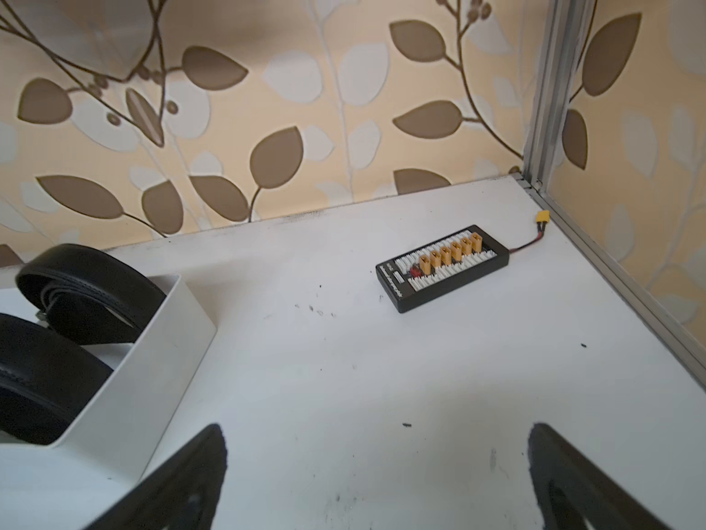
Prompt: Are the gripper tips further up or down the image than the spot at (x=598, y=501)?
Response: Up.

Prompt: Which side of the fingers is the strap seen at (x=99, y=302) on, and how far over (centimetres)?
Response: 23.0 to the left

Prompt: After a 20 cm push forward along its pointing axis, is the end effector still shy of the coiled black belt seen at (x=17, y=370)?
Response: No.

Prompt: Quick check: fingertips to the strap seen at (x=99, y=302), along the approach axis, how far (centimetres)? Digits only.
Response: 15.4

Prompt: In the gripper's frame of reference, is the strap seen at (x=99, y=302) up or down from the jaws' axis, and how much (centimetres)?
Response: 5.0 down

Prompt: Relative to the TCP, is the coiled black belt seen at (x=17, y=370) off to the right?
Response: No.

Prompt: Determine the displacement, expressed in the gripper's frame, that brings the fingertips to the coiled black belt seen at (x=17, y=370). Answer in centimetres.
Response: 23.2 to the left, then 5.6 down, then 8.6 forward

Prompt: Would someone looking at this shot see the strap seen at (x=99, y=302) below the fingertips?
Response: No.

